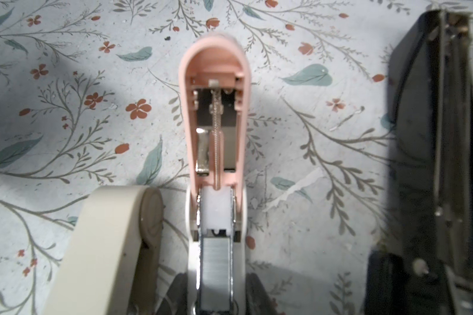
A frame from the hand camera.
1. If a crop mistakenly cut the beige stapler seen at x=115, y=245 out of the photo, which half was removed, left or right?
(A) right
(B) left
B
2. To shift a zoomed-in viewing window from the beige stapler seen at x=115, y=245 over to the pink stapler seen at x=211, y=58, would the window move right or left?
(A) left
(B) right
B
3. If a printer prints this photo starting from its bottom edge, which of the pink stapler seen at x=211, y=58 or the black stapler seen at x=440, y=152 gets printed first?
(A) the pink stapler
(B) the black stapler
B
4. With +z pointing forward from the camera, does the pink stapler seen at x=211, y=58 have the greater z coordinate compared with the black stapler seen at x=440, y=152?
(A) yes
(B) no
B
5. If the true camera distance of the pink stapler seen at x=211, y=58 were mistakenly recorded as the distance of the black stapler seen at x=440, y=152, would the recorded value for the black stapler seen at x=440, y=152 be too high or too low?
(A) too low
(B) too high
A
